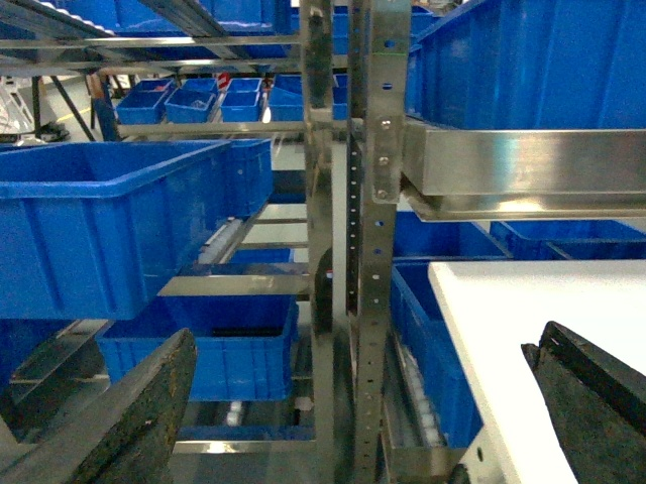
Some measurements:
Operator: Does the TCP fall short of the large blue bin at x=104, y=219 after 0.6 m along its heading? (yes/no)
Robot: no
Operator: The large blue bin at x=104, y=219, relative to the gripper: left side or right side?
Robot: left
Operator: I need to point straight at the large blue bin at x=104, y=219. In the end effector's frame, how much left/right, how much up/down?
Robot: 0.257 m to the left, 0.124 m down
